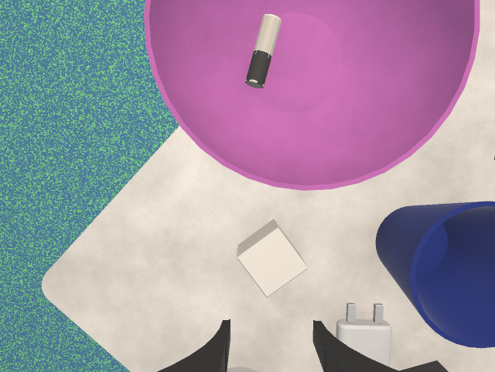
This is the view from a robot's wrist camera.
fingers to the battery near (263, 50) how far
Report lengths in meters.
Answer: 0.183 meters
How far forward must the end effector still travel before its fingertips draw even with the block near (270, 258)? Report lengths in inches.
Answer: 3.2 inches
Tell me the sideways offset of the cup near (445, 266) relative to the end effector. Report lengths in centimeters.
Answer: Right: 14.5 centimeters
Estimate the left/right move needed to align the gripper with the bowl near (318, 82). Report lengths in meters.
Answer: Right: 0.044 meters
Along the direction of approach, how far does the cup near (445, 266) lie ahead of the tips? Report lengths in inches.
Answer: 4.3 inches
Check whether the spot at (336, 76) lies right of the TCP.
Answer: Yes
